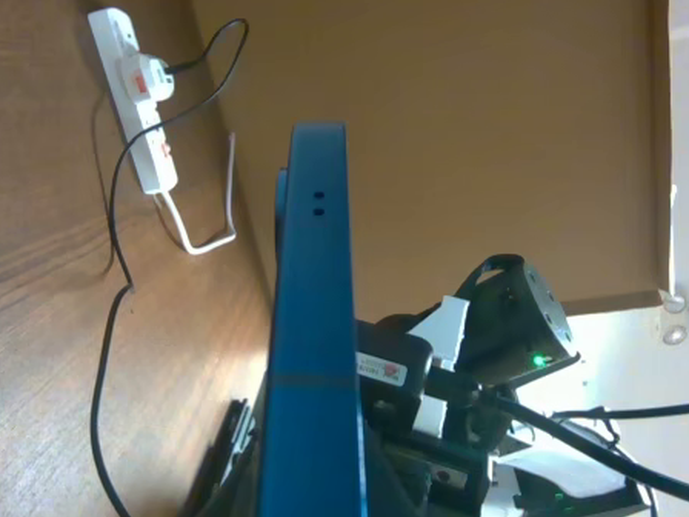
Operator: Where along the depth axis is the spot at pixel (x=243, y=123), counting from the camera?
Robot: 92.8 cm
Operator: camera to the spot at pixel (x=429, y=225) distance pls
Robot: 95.1 cm
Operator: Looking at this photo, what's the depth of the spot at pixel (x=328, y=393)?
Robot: 7.5 cm
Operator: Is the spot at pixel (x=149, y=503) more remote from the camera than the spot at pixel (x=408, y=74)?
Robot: no
